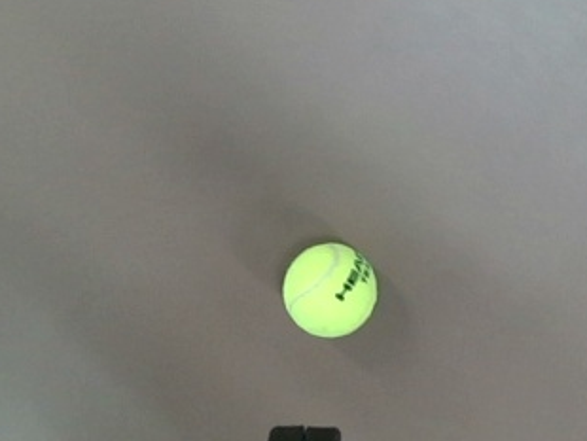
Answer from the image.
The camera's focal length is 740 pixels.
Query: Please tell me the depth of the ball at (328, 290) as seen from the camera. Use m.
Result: 0.521 m
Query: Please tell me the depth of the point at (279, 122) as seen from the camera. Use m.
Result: 0.546 m
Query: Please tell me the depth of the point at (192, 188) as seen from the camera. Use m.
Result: 0.567 m
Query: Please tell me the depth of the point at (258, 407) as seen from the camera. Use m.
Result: 0.599 m
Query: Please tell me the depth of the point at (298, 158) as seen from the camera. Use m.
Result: 0.549 m
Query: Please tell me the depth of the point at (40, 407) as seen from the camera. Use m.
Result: 0.632 m
